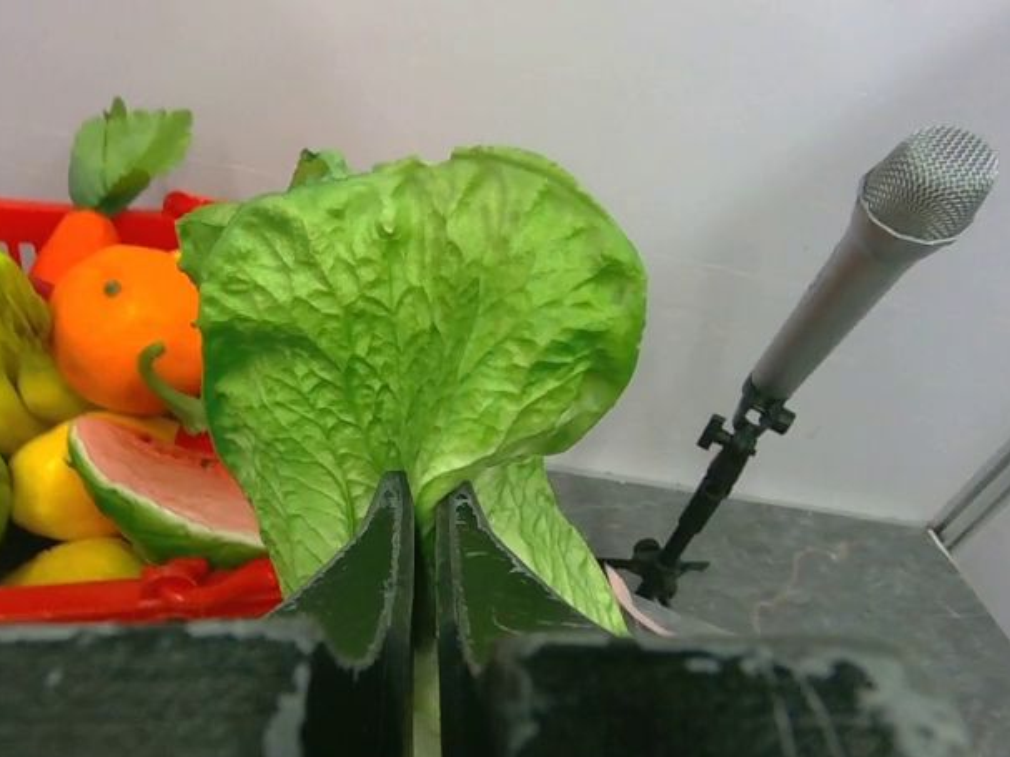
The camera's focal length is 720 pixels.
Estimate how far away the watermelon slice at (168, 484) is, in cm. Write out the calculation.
True size ≈ 4.8 cm
Opposite edges: (144, 557), (182, 445)
Size in pixels = sqrt((182 - 144)^2 + (557 - 445)^2) = 118 px
Depth = focal length * true size / size in pixels = 720 * 4.8 / 118 = 29.3 cm
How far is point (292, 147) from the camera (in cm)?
55.6
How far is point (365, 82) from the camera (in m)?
0.53
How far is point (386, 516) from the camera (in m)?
0.12
